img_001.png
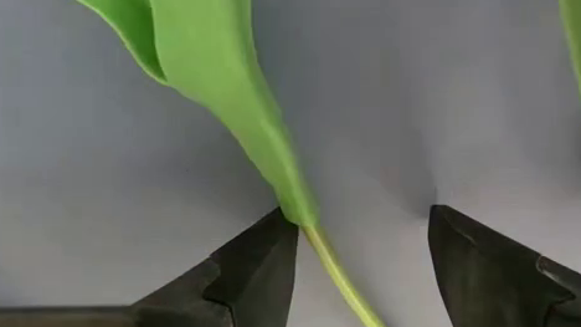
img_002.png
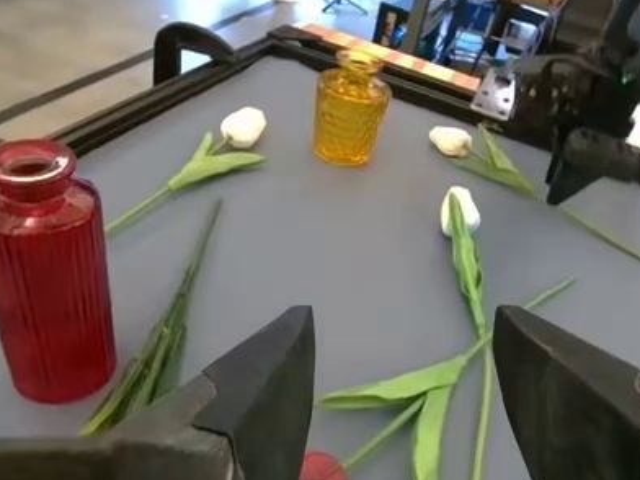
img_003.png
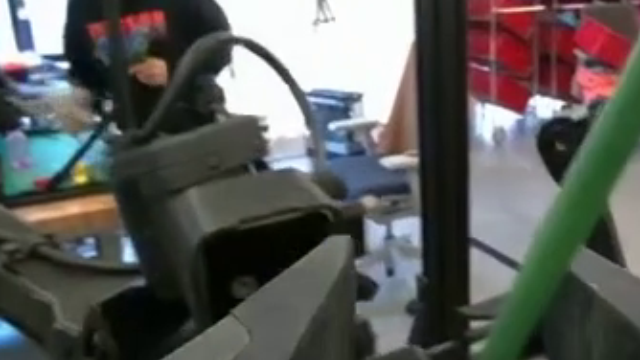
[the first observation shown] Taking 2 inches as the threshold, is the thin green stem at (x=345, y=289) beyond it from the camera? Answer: yes
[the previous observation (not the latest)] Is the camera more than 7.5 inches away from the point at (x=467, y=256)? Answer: yes
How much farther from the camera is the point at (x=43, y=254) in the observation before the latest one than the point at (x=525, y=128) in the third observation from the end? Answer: 4.9 inches
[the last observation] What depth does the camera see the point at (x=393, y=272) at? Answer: 112.9 inches
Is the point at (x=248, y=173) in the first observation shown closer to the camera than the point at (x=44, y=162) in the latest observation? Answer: yes
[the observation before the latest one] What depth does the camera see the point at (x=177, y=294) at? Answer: 13.8 inches
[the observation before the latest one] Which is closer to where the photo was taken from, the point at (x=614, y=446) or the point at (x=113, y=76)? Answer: the point at (x=614, y=446)
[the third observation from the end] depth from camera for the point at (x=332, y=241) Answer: 4.8 inches
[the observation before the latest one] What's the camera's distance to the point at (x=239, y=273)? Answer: 15.3 inches
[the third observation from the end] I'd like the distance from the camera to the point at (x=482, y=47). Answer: 3.5 inches
